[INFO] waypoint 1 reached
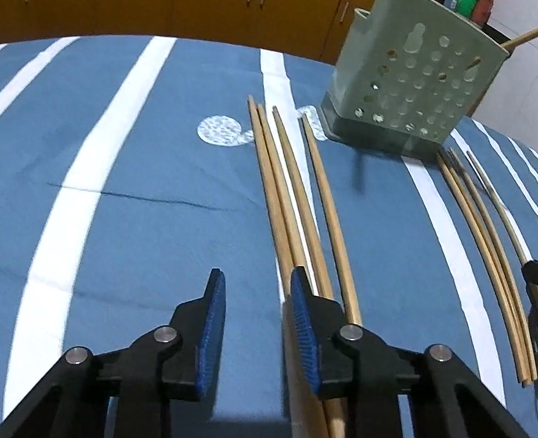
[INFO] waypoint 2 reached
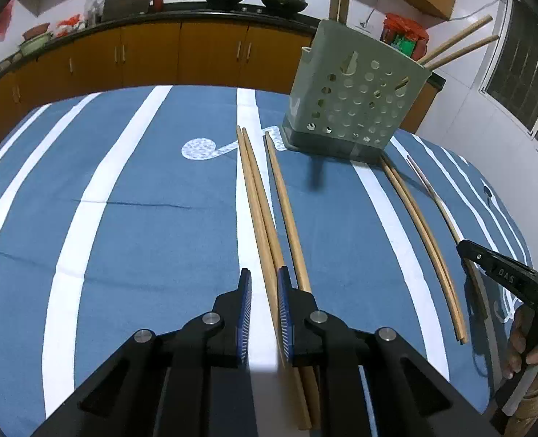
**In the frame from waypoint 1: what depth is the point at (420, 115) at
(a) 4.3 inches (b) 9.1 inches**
(b) 9.1 inches

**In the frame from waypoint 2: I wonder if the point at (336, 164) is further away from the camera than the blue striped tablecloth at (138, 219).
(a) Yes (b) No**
(a) Yes

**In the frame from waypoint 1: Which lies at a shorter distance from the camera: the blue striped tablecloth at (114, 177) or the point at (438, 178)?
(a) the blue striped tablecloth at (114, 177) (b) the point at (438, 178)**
(a) the blue striped tablecloth at (114, 177)

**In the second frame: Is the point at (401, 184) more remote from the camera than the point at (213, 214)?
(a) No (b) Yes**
(b) Yes

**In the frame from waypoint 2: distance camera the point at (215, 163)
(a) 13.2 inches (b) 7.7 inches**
(b) 7.7 inches

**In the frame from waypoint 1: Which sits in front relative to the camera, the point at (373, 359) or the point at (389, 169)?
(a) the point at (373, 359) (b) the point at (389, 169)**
(a) the point at (373, 359)

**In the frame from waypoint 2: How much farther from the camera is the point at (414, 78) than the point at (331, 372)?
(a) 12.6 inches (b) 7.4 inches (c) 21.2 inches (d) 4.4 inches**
(d) 4.4 inches

